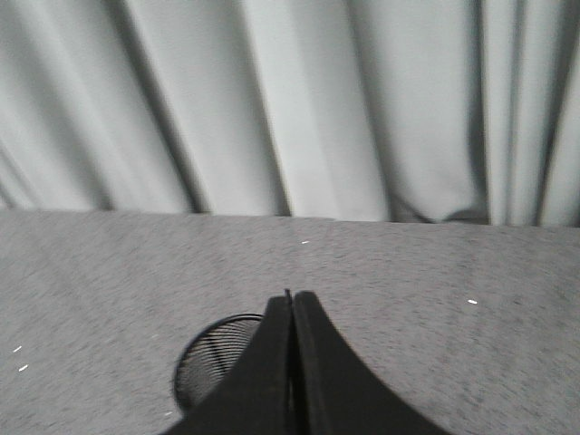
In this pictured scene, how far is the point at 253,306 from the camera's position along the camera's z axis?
0.47m

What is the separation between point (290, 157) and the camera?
1.798ft

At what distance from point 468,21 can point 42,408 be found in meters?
0.54

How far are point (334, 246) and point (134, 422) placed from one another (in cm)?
26.9

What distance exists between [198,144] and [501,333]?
40.0 centimetres

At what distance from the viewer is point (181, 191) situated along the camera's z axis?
2.116 feet

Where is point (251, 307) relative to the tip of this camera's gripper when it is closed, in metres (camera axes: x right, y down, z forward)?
(-0.045, 0.074, 0.356)

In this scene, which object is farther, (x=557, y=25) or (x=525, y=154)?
(x=525, y=154)

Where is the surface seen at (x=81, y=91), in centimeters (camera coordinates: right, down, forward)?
(-25.9, -14.3, 54.7)

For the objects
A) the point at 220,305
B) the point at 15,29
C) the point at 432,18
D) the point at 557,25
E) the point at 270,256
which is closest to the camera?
the point at 557,25

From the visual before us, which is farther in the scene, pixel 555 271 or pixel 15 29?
pixel 15 29

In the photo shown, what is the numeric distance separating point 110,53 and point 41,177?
0.28m

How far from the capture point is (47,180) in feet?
2.28

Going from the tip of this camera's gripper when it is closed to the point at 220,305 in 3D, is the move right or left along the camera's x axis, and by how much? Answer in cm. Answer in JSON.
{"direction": "left", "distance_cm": 8.0}

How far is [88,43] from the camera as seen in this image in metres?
0.51

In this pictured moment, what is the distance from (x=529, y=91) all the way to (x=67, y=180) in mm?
626

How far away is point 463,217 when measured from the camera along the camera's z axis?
1.796 ft

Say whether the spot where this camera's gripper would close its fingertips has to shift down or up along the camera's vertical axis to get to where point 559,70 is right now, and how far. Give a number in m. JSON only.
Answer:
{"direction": "up", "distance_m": 0.155}

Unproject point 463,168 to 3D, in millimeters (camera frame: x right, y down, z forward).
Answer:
(199, -47, 521)

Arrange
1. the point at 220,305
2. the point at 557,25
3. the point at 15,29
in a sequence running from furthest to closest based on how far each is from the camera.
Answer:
the point at 15,29, the point at 220,305, the point at 557,25

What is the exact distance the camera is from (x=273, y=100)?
0.50m

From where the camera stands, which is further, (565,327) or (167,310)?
(167,310)

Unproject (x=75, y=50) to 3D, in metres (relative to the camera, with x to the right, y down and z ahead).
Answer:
(-0.248, -0.180, 0.509)

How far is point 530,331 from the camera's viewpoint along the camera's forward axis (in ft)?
1.29

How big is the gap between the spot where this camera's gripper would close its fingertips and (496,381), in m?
0.32

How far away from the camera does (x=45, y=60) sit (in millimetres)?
595

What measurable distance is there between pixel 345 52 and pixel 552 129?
0.710 ft
